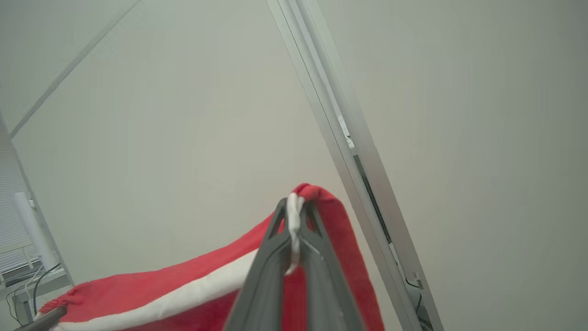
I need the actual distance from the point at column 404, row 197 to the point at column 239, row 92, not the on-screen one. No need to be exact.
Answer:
0.37 meters
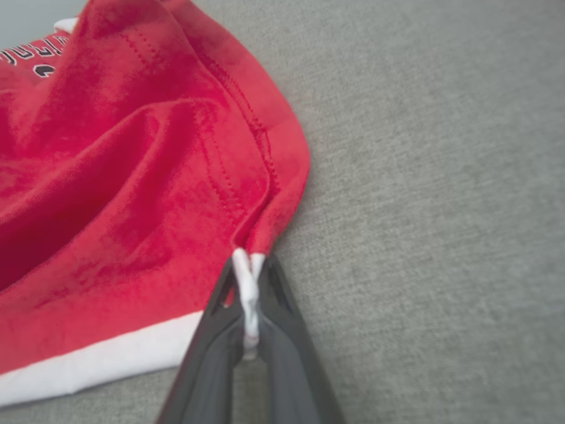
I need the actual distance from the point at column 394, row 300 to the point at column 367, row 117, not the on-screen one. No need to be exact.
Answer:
0.06 meters
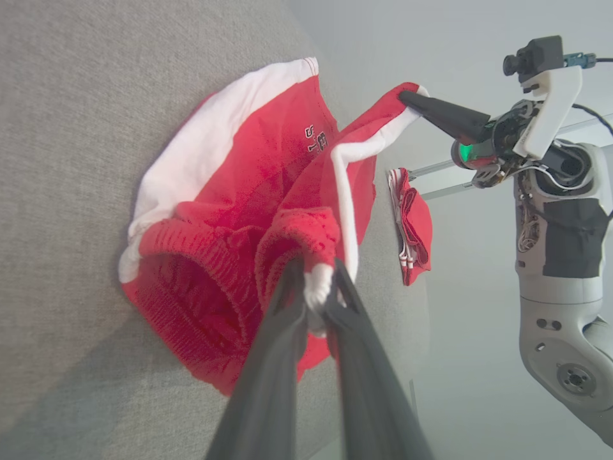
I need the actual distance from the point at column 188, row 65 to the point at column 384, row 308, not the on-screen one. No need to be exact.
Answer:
0.41 meters
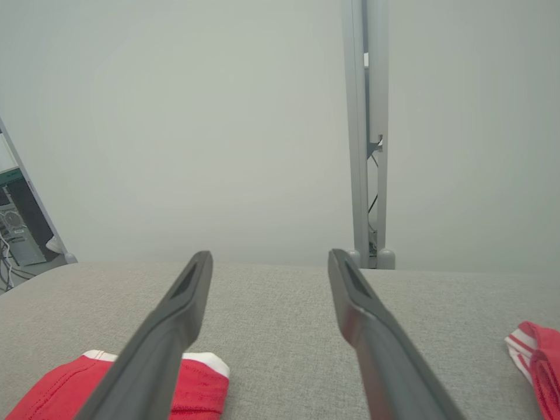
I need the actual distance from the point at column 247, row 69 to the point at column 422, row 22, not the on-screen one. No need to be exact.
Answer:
0.32 meters
